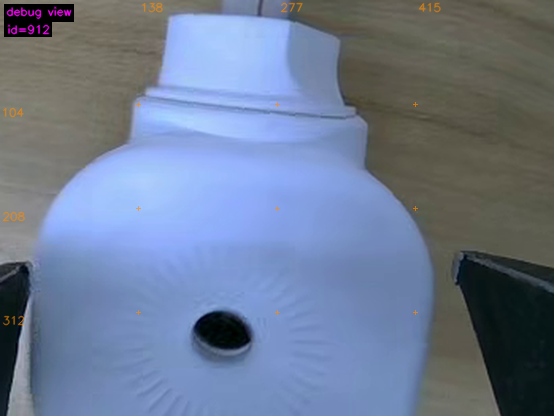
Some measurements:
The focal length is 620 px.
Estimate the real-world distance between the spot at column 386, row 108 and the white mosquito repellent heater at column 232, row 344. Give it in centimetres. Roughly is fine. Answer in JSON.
{"answer_cm": 5}
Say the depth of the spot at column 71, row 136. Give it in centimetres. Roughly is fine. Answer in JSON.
{"answer_cm": 12}
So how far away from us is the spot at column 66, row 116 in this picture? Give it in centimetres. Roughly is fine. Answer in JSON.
{"answer_cm": 12}
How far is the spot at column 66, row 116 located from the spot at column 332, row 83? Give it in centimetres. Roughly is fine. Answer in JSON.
{"answer_cm": 5}
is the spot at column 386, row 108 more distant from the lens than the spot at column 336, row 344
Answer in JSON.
{"answer": true}
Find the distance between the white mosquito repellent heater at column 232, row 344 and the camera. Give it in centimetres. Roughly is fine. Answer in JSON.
{"answer_cm": 9}
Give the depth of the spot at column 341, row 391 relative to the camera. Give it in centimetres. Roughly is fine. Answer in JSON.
{"answer_cm": 9}
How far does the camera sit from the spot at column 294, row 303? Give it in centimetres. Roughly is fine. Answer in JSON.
{"answer_cm": 8}
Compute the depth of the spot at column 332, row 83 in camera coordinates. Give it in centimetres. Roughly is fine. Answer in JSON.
{"answer_cm": 10}
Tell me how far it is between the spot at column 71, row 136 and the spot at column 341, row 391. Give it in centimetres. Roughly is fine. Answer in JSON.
{"answer_cm": 7}
